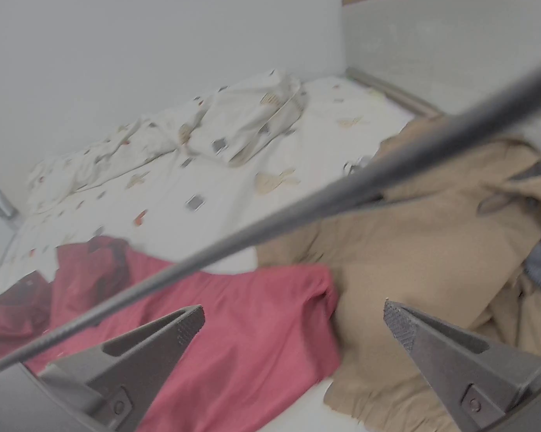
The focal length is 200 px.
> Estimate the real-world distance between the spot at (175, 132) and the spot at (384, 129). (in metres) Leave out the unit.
0.546
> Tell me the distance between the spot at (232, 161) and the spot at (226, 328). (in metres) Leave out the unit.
0.320
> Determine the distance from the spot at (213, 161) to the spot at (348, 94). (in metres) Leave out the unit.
0.514
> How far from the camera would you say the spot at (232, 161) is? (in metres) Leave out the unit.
0.414
